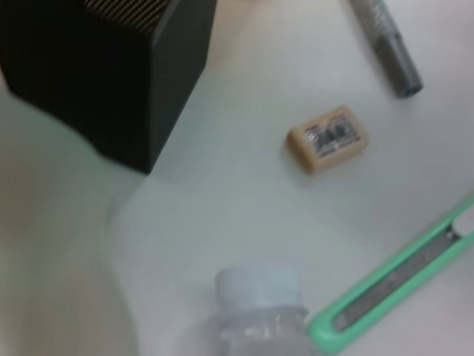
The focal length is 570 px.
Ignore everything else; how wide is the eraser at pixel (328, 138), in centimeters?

2.4cm

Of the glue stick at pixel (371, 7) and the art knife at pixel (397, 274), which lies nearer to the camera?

the art knife

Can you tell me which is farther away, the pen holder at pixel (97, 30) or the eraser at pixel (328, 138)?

the eraser

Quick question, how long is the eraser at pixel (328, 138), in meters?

0.035m

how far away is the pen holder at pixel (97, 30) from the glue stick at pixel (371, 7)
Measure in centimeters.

18.5cm

